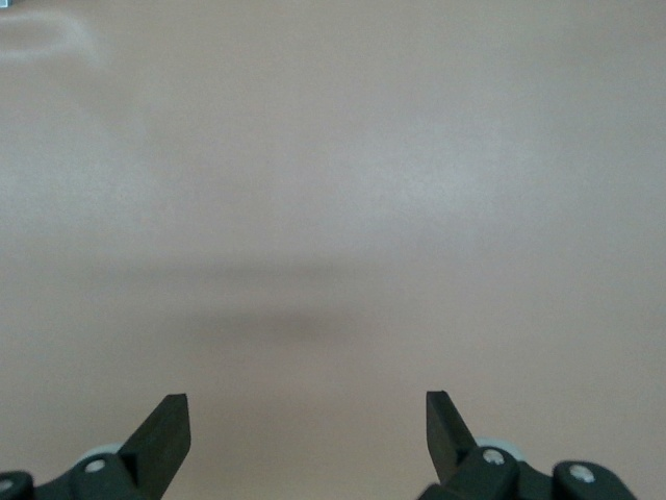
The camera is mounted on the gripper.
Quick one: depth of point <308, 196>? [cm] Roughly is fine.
62 cm from the camera.
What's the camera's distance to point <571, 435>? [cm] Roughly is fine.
Estimated at 62 cm.
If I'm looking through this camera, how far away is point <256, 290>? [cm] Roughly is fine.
I'd estimate 64 cm.
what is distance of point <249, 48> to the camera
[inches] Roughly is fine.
Depth: 24 in.
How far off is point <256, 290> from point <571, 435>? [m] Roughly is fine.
My estimate is 0.54 m.
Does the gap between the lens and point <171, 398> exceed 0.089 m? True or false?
True
